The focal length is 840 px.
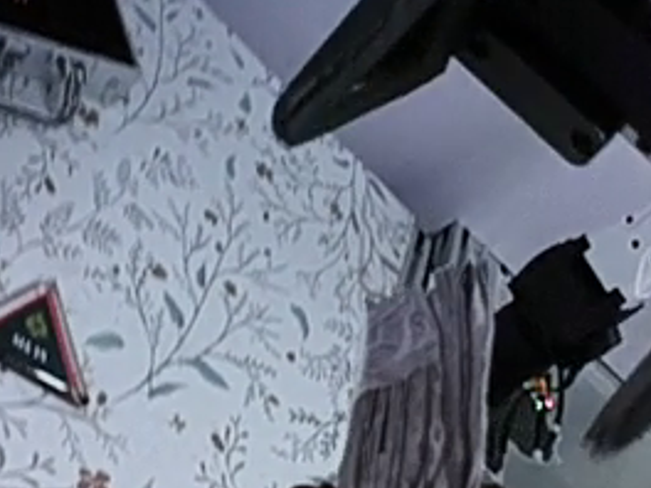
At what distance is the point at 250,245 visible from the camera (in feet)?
1.866

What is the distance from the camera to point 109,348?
0.422 m

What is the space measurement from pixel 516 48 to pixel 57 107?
35.3 centimetres

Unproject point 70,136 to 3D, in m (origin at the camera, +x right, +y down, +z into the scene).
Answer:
(-0.156, -0.062, 0.495)

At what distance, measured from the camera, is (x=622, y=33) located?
20.8cm

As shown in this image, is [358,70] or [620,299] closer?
[358,70]

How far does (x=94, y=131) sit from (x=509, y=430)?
39.2 centimetres

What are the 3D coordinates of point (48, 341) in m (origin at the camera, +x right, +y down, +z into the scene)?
(-0.134, 0.050, 0.393)

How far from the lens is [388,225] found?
0.745 m

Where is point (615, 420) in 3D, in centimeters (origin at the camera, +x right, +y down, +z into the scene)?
(6.3, 4.0, 17.6)

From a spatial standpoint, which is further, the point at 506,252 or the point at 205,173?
the point at 506,252

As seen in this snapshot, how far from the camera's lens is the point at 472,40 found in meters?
0.227

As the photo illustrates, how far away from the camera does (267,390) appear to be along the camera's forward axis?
492 millimetres

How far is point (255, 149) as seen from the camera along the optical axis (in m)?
0.653

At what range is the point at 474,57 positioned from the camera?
229mm

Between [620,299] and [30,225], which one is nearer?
[30,225]

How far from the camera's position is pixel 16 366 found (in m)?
0.371

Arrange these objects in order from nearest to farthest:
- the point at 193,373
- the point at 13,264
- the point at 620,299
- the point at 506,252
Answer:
the point at 13,264 < the point at 193,373 < the point at 620,299 < the point at 506,252

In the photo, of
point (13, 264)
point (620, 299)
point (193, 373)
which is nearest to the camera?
point (13, 264)

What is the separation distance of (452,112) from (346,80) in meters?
0.634

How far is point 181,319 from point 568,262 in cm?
27.9

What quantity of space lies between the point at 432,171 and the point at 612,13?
0.622 m

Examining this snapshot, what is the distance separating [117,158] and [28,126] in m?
0.066
